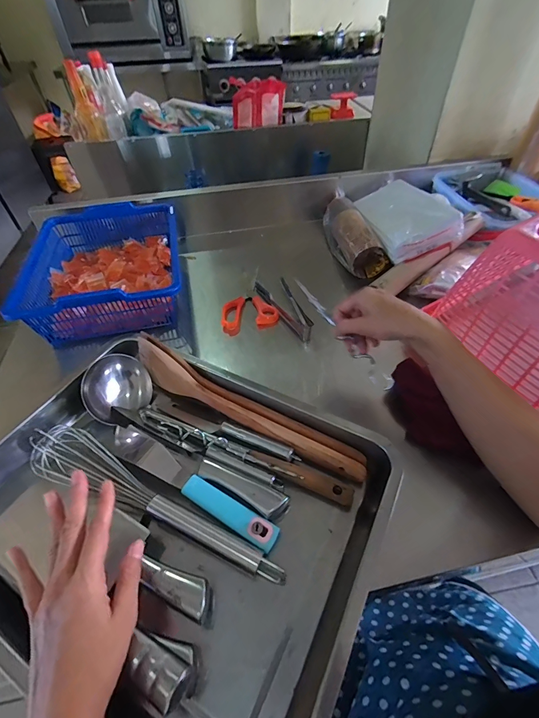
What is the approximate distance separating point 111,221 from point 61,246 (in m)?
0.119

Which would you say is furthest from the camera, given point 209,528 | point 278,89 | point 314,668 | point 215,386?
point 278,89

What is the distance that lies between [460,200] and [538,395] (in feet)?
1.715

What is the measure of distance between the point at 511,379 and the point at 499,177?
694mm

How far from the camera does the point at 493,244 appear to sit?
0.456 meters

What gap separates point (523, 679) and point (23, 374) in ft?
2.667

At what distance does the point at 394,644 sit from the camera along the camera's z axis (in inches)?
17.55

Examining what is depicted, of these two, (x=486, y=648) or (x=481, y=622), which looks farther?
(x=481, y=622)

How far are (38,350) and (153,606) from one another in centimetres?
49.9

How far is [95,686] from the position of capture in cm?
23.7

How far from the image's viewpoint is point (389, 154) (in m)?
1.030

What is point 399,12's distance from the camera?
0.863 metres

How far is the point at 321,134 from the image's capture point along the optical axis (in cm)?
115.0

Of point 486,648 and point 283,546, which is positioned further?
point 486,648

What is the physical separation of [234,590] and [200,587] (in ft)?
0.136

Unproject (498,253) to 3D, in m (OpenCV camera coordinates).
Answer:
(0.302, -0.139, 0.447)

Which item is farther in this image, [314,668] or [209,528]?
[209,528]

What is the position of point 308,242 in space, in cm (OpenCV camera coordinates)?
(9.5, -28.1, 82.1)

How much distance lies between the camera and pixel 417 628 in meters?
0.499

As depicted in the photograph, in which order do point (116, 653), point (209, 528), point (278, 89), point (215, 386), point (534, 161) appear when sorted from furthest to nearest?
point (278, 89)
point (534, 161)
point (215, 386)
point (209, 528)
point (116, 653)

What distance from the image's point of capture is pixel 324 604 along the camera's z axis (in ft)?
1.085

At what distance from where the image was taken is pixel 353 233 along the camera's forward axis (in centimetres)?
68.4

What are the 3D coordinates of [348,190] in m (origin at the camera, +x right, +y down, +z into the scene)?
(0.190, -0.408, 0.824)
